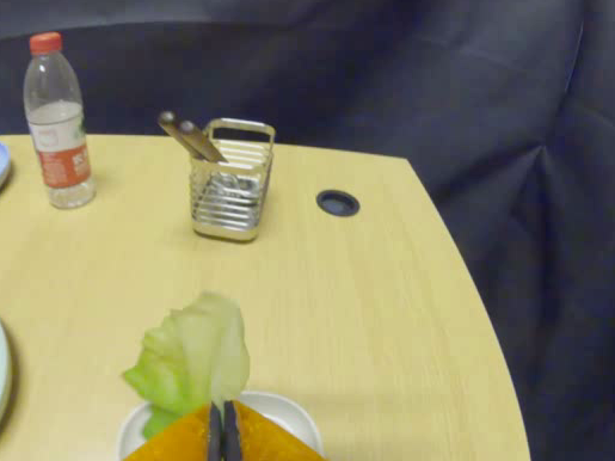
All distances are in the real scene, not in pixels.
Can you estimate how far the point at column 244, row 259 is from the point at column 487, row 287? Roughly 683 mm.
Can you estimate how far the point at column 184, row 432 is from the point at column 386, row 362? Roughly 239 mm.
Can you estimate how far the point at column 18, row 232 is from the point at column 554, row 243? Roughly 882 mm.
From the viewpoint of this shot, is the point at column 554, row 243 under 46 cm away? no
